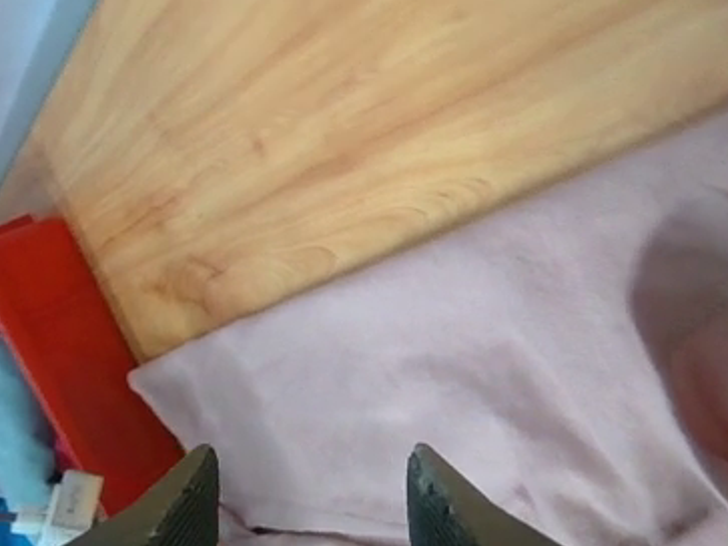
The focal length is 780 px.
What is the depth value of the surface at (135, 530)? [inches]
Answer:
3.7 inches
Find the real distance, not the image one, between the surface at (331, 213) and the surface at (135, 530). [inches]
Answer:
8.3 inches
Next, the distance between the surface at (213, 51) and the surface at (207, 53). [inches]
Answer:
0.2 inches
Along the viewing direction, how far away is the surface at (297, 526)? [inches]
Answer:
18.3 inches
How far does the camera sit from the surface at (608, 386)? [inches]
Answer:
8.3 inches
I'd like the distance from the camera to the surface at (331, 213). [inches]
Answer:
11.7 inches
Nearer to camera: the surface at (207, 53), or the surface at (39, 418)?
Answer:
the surface at (207, 53)
